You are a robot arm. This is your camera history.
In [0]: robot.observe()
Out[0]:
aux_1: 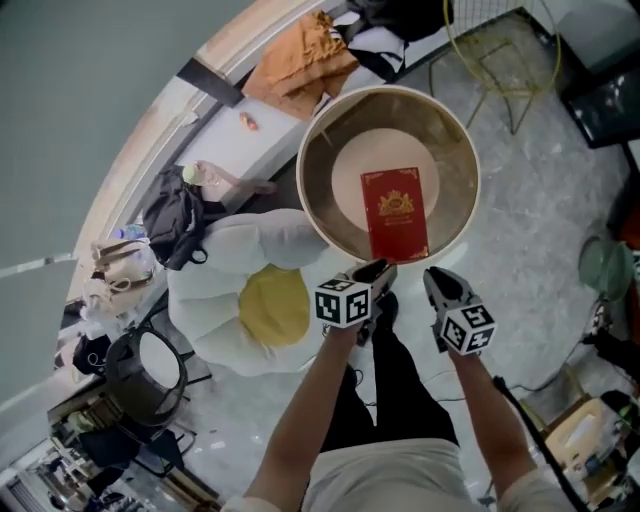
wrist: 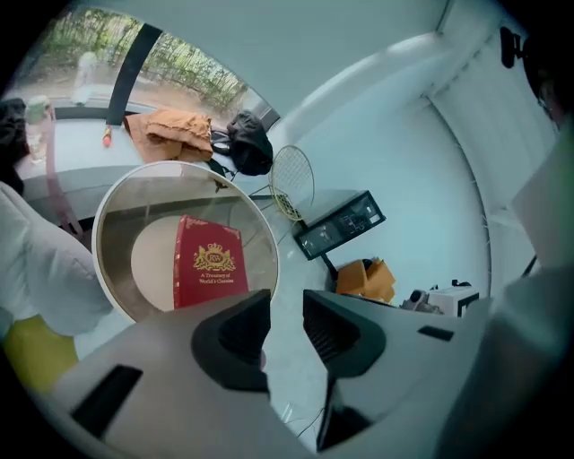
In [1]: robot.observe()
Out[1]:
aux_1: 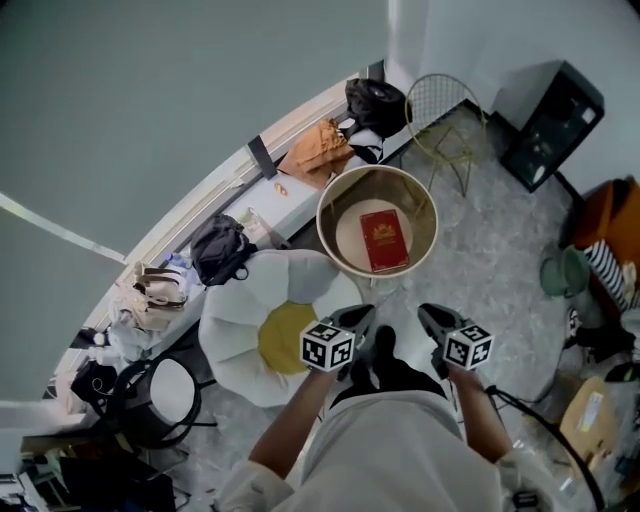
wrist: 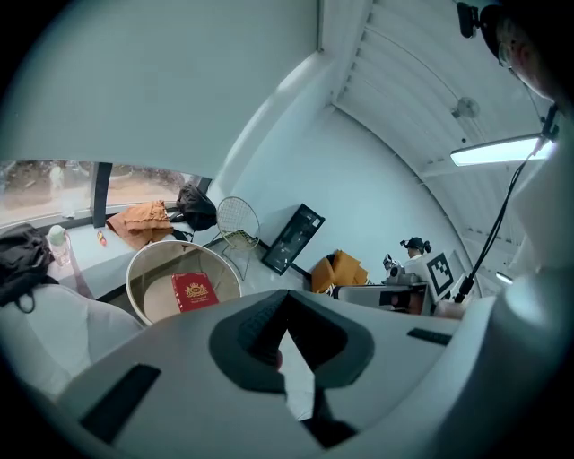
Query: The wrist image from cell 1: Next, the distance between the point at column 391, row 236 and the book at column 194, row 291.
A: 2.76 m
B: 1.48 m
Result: A: 2.76 m
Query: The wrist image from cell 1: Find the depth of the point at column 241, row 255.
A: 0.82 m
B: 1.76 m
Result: B: 1.76 m
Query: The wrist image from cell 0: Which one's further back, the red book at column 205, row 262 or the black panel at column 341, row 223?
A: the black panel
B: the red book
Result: A: the black panel
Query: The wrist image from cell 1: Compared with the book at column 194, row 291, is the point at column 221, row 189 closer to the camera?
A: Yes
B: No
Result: B: No
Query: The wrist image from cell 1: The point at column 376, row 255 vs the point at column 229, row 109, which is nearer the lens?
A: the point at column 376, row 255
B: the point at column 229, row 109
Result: B: the point at column 229, row 109
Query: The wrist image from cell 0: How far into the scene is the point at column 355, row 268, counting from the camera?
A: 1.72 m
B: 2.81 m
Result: A: 1.72 m
